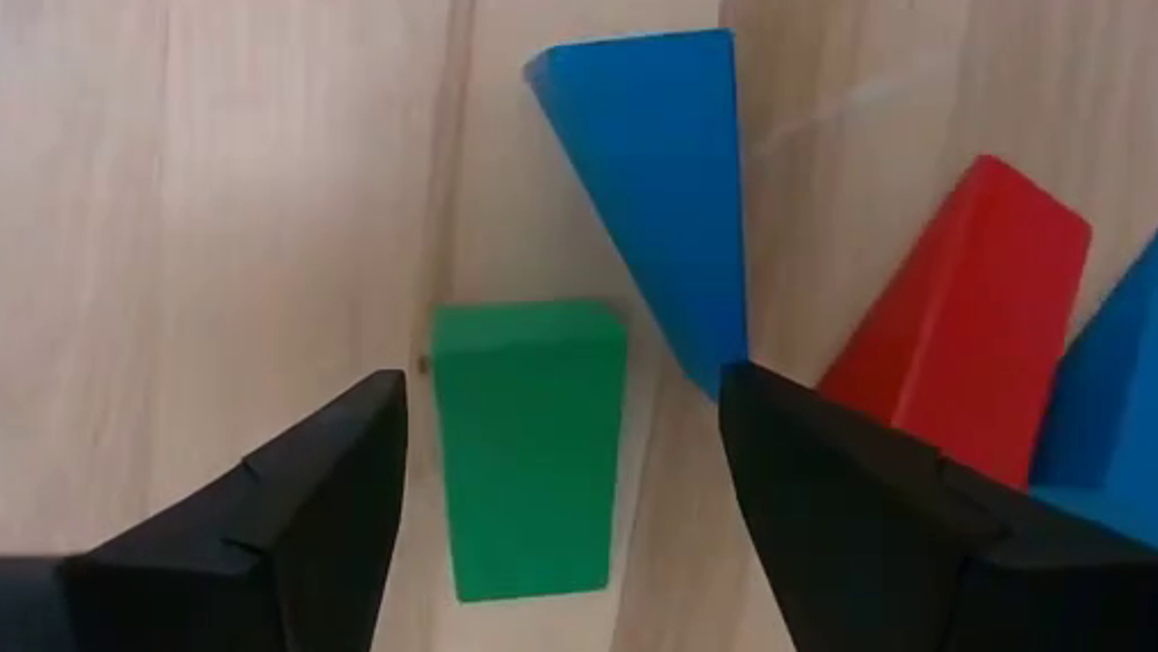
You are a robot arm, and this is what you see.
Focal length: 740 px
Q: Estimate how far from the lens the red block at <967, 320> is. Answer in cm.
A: 12.8 cm
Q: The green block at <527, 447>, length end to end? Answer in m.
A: 0.055 m
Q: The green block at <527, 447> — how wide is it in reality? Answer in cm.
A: 3.0 cm
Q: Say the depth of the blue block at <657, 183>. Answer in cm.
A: 10.1 cm
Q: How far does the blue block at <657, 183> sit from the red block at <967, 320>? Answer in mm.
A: 70 mm
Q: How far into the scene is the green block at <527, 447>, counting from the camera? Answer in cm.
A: 12.4 cm
